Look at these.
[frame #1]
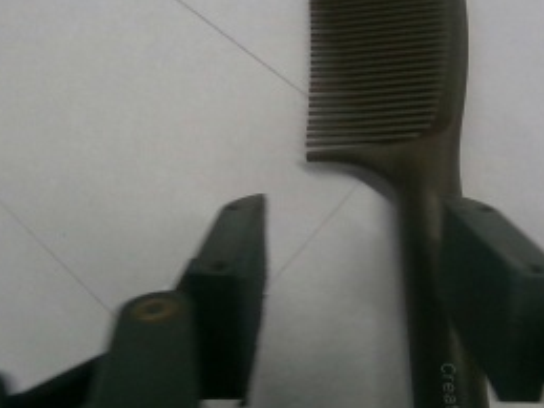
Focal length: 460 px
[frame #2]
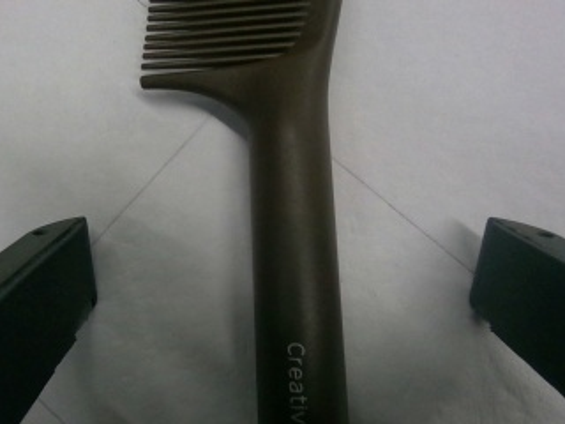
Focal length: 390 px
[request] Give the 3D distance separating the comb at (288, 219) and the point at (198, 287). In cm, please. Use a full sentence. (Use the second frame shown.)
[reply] In the real scene, the comb at (288, 219) and the point at (198, 287) are separated by 3.1 cm, point to point.
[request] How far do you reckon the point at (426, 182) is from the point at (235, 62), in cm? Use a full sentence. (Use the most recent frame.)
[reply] As the crow flies, the point at (426, 182) to the point at (235, 62) is 5.6 cm.
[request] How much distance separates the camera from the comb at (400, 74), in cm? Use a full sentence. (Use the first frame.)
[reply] The comb at (400, 74) lies at roughly 14.5 cm from the camera.
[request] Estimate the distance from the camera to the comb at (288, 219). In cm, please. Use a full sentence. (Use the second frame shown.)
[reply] The picture puts the comb at (288, 219) at a depth of 8.0 cm.
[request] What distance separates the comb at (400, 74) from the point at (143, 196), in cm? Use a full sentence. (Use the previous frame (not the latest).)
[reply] The comb at (400, 74) and the point at (143, 196) sit about 9.1 cm from each other.
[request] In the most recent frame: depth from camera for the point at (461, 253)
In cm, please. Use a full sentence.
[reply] The camera is separated from the point at (461, 253) by 10.0 cm.
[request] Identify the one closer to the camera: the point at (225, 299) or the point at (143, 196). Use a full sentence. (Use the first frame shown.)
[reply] Looking at the point at (225, 299) and the point at (143, 196), the camera sits closer to the point at (225, 299).
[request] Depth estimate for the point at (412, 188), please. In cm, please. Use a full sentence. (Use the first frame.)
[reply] From the lens, the point at (412, 188) is about 13.2 cm away.
